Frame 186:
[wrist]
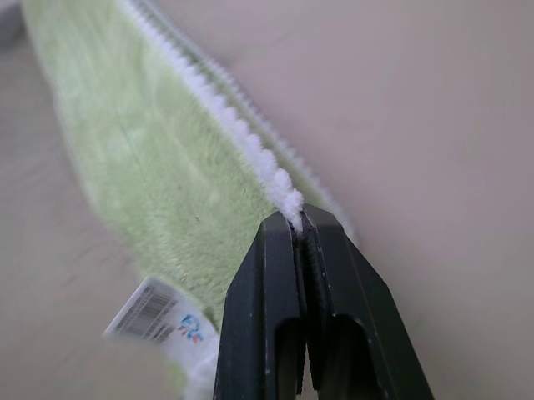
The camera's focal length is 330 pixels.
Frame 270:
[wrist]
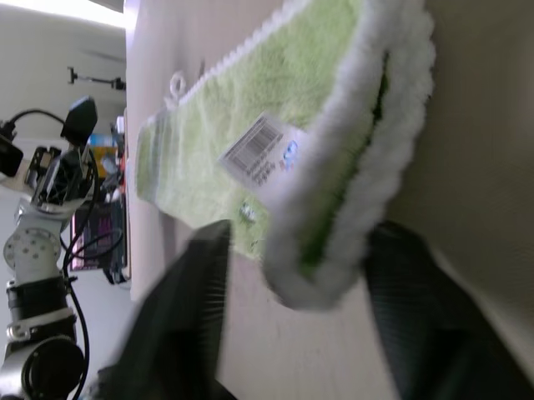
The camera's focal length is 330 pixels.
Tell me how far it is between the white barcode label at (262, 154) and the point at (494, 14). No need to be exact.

0.09 m

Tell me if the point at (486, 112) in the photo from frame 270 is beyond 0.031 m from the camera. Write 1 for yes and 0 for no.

1

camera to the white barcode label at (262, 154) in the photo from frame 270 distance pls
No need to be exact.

0.14 m

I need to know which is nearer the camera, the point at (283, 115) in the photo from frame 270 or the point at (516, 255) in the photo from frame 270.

the point at (516, 255) in the photo from frame 270

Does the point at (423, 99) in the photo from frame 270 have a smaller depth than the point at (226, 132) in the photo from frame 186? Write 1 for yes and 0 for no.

1

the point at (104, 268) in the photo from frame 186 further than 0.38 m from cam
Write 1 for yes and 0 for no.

0

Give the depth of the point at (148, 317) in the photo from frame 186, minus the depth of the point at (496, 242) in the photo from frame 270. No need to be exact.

0.05 m

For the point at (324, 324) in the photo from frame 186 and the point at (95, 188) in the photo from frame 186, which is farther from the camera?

the point at (95, 188) in the photo from frame 186

